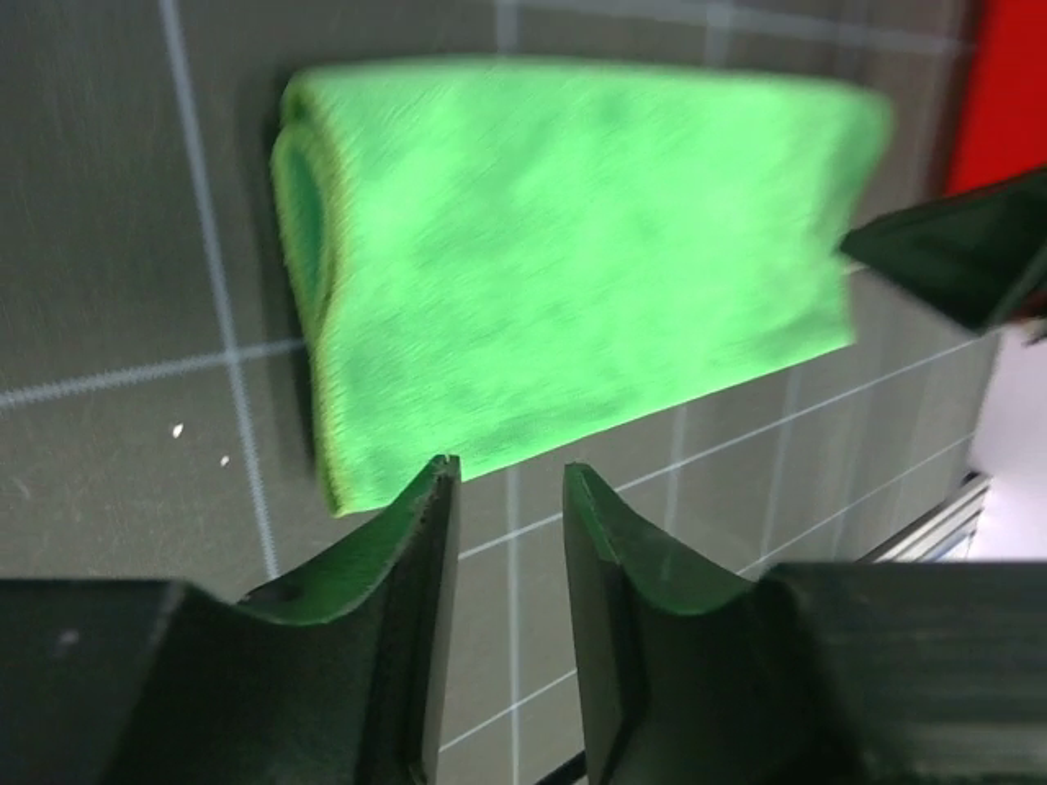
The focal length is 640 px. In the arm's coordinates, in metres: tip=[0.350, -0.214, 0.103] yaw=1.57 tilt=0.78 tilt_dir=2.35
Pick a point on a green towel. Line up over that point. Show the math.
Green towel: at (543, 252)
Where the gripper would land: (376, 386)
Gap right in the picture ~ 0.069 m
Gap up in the picture ~ 0.036 m
Picture right, in the arm's axes = (cos(yaw), sin(yaw)) = (cos(1.57), sin(1.57)) = (0.001, 1.000)
Picture up, in the arm's axes = (-sin(yaw), cos(yaw)) = (-1.000, 0.001)
Move = gap right * picture right + gap up * picture up = 0.069 * (0.001, 1.000) + 0.036 * (-1.000, 0.001) = (-0.036, 0.069) m
Target = tip + move = (0.350, -0.214) + (-0.036, 0.069) = (0.314, -0.145) m
Distance to move = sqrt((-0.036)**2 + 0.069**2) = 0.078 m
Lined up already (within 0.02 m)? 0.078 >= 0.02, so no
